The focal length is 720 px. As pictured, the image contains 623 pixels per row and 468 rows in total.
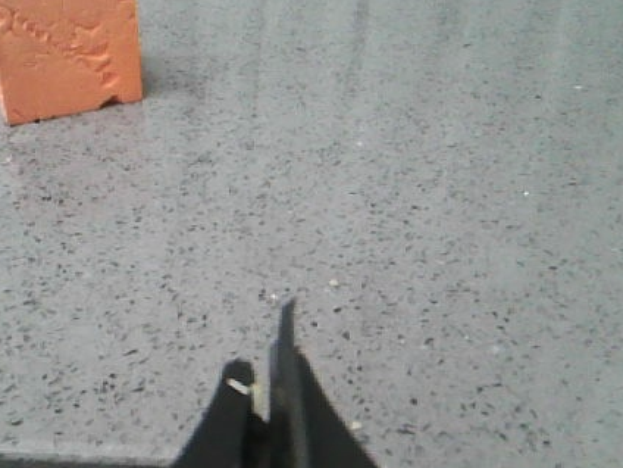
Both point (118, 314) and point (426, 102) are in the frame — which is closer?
point (118, 314)

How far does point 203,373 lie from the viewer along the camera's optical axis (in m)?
0.195

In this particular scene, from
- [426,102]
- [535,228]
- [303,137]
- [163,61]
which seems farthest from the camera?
[163,61]

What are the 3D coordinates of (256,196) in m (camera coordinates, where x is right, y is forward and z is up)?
(-0.021, 0.270, 0.014)

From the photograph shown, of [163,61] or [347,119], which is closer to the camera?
[347,119]

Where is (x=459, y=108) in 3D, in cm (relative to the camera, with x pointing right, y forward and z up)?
(6.8, 34.1, 5.8)

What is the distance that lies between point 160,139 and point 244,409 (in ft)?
0.737

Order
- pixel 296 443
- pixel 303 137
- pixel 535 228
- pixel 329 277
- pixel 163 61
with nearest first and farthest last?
pixel 296 443 → pixel 329 277 → pixel 535 228 → pixel 303 137 → pixel 163 61

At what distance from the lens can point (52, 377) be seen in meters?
0.191

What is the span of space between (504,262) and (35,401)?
15.1 cm

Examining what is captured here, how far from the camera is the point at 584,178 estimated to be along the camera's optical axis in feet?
0.956

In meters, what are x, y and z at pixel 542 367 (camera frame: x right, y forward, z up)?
(0.063, 0.205, -0.036)

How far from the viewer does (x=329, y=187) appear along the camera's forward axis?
0.910ft

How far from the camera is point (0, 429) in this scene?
17.5cm

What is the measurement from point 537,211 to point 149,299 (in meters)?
0.144

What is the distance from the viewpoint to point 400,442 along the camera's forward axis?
18.1 centimetres

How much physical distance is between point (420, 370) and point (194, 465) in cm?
12.7

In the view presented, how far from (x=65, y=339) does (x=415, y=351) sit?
0.324ft

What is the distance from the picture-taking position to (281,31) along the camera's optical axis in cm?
42.1

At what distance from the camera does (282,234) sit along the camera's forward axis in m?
0.250

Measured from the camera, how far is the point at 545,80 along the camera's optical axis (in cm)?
37.4

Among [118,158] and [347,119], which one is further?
[347,119]

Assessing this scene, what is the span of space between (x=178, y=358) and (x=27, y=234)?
8.2cm
